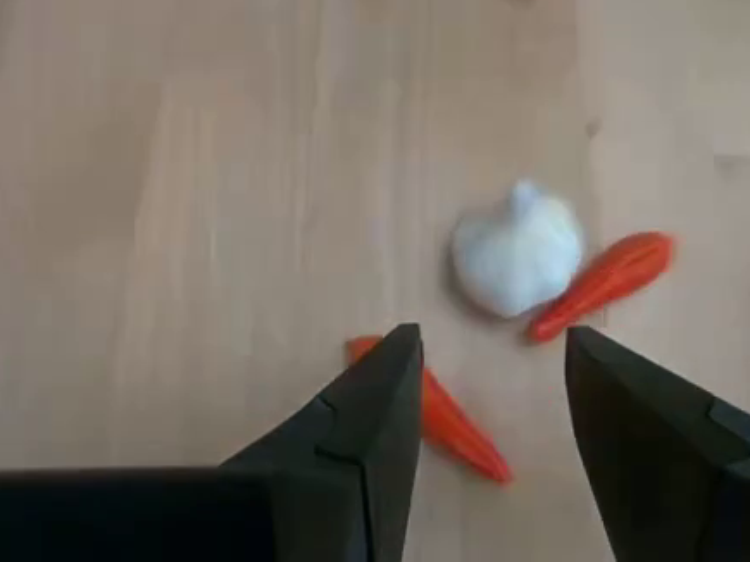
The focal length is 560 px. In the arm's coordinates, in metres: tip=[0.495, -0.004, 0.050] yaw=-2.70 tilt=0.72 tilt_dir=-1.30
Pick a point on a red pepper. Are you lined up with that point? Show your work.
Red pepper: pixel (452, 421)
Going straight down, the gripper lands at: (448, 383)
Gap right in the picture ≈ -0.001 m
Gap up in the picture ≈ -0.011 m
Picture right, in the arm's axes = (cos(yaw), sin(yaw)) = (cos(-2.70), sin(-2.70)) = (-0.904, -0.427)
Picture up, in the arm's axes = (-sin(yaw), cos(yaw)) = (0.427, -0.904)
Move = gap right × picture right + gap up × picture up = -0.001 × (-0.904, -0.427) + (-0.011) × (0.427, -0.904) = (-0.004, 0.010) m
Goal = tip + move = (0.495, -0.004) + (-0.004, 0.010) = (0.491, 0.006) m
Distance to move = √((-0.004)² + 0.010²) = 0.011 m
Lined up (within 0.02 m)? 0.011 < 0.02, so yes
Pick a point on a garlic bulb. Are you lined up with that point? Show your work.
Garlic bulb: pixel (516, 252)
Going straight down, the gripper lands at: (448, 383)
Gap right in the picture ≈ 0.014 m
Gap up in the picture ≈ 0.031 m
Picture right, in the arm's axes = (cos(yaw), sin(yaw)) = (cos(-2.70), sin(-2.70)) = (-0.904, -0.427)
Picture up, in the arm's axes = (-sin(yaw), cos(yaw)) = (0.427, -0.904)
Move = gap right × picture right + gap up × picture up = 0.014 × (-0.904, -0.427) + 0.031 × (0.427, -0.904) = (0.001, -0.034) m
Goal = tip + move = (0.495, -0.004) + (0.001, -0.034) = (0.496, -0.038) m
Distance to move = √(0.001² + (-0.034)²) = 0.034 m
Lined up (within 0.02 m)? 0.034 ≥ 0.02, so no
